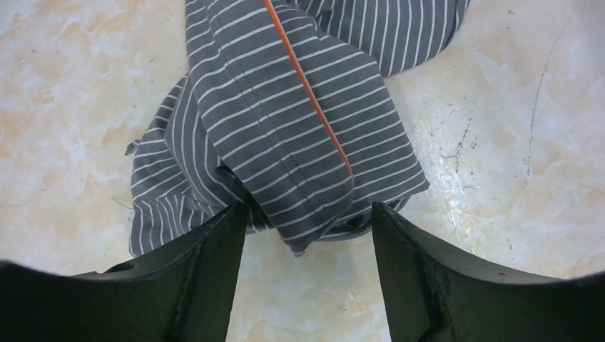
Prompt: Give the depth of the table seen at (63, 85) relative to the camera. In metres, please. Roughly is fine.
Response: ~0.19 metres

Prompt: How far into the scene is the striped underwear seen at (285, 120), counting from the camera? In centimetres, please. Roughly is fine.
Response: ~13 centimetres

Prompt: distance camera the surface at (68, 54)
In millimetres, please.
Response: ~188 millimetres

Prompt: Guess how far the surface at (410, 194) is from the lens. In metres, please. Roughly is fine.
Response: ~0.16 metres

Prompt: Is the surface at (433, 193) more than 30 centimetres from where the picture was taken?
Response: no

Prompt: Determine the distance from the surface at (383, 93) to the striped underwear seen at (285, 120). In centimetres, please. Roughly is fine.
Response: ~5 centimetres

